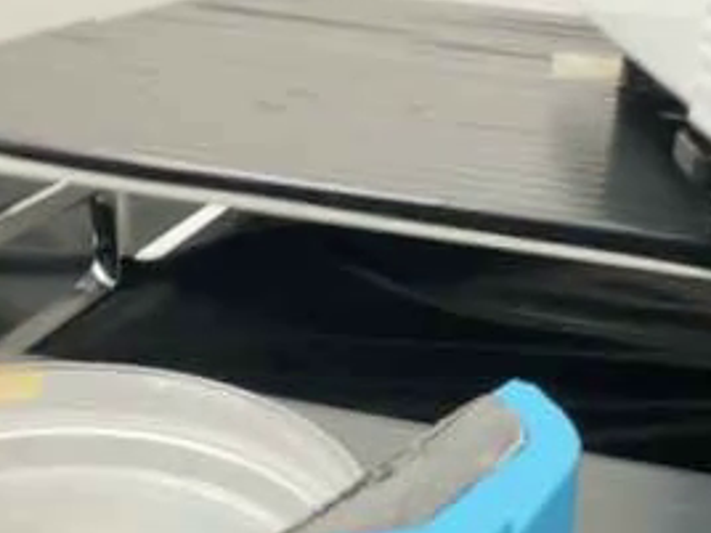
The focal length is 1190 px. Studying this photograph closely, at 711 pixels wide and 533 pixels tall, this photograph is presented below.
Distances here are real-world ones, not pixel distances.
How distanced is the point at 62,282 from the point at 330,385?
0.196 m

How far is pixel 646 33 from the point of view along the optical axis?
1.407ft

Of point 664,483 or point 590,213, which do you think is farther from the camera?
point 590,213

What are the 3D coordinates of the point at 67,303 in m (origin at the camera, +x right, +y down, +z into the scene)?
(-0.171, 0.022, 0.726)

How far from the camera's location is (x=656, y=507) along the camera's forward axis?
222mm

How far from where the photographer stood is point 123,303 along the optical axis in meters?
0.741

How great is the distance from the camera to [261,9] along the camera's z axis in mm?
838

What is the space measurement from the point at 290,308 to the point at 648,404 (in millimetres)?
235

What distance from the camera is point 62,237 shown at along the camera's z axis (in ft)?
2.597

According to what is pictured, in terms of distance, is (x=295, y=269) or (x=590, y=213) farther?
(x=295, y=269)

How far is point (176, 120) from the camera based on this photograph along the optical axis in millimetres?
491

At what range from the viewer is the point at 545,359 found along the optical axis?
71.1 cm

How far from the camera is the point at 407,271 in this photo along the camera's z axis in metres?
0.827

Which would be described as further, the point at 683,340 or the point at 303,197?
the point at 683,340

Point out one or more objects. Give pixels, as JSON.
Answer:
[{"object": "lid", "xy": [91, 452]}]

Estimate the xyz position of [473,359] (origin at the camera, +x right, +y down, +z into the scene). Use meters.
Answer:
(0.070, 0.055, 0.706)

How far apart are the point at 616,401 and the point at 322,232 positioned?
305 millimetres
